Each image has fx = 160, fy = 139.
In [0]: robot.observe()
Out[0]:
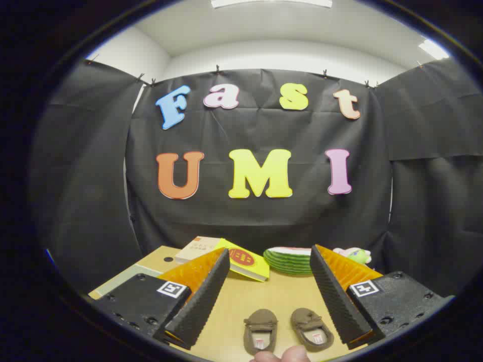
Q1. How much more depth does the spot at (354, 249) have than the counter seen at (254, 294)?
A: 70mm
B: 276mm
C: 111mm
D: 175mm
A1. A

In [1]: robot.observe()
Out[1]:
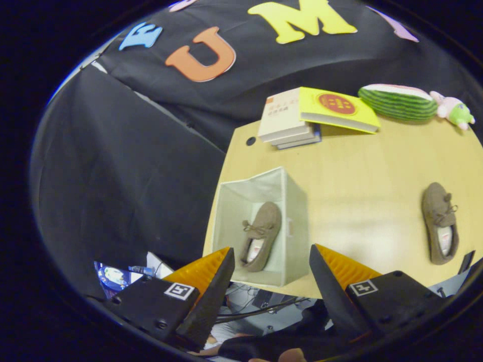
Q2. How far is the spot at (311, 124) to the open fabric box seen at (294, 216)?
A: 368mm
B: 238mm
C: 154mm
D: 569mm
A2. A

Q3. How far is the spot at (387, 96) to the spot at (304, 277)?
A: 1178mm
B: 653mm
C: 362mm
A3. B

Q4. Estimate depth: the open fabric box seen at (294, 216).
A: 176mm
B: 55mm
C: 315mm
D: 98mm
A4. C

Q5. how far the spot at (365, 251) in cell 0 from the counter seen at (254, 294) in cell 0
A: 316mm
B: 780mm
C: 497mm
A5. C

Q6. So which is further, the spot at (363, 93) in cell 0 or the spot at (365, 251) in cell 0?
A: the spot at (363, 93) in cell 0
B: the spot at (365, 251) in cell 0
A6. A

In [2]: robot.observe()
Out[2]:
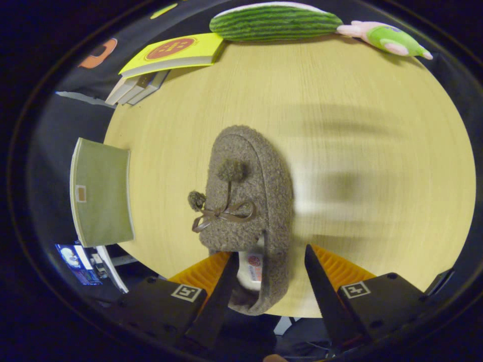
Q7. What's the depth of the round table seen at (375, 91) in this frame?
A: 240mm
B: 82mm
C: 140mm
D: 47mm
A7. C

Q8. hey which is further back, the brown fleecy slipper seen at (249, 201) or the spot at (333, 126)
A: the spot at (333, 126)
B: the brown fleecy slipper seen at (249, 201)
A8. A

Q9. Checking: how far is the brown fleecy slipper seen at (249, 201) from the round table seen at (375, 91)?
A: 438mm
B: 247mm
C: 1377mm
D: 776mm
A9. B

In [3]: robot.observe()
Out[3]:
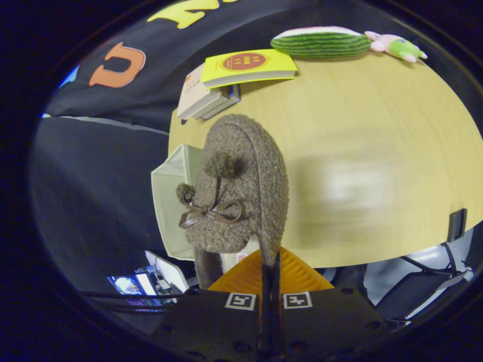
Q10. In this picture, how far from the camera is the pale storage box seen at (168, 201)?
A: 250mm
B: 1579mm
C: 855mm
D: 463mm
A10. D

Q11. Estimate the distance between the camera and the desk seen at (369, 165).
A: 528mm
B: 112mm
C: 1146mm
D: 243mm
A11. D

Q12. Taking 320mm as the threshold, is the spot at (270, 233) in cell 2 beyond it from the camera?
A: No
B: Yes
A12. A

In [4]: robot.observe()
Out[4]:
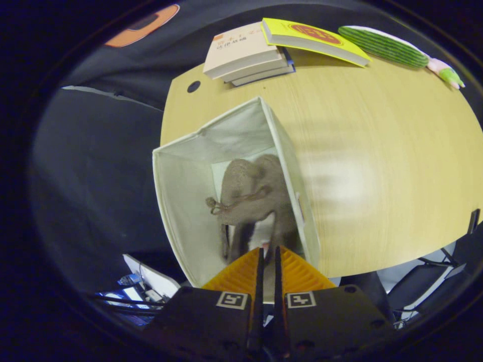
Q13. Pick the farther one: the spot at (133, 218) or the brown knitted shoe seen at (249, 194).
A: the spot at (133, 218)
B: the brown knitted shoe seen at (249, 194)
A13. A

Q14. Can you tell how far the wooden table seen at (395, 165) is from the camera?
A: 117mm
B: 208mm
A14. B

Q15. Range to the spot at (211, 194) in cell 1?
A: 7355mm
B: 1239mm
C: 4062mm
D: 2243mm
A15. B

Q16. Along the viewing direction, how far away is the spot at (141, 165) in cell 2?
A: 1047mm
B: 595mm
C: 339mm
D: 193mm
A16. C

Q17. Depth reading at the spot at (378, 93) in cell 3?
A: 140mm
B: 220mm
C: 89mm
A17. B

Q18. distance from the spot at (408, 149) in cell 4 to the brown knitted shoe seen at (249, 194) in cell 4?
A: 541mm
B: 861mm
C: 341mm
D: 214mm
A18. C

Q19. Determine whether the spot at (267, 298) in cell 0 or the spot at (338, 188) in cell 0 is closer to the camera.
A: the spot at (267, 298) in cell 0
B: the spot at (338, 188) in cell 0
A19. A

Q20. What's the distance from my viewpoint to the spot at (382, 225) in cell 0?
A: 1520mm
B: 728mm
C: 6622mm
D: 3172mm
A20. B

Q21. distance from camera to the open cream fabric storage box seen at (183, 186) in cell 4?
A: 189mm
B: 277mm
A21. B

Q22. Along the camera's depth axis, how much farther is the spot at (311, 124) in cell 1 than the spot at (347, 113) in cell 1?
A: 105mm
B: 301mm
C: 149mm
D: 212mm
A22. A

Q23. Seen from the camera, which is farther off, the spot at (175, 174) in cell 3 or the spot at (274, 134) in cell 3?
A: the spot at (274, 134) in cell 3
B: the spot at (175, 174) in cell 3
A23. B

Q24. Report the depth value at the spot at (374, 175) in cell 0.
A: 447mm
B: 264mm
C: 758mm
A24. C

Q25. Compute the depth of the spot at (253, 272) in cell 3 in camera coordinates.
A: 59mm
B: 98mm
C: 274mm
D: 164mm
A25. B

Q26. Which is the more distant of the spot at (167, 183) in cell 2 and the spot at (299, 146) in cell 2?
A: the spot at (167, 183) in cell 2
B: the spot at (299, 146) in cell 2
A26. A

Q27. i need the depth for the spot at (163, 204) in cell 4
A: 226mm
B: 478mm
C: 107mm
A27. A

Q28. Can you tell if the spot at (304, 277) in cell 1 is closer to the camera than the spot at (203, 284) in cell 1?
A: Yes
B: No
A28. B

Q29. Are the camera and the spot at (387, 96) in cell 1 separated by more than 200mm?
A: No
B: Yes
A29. B

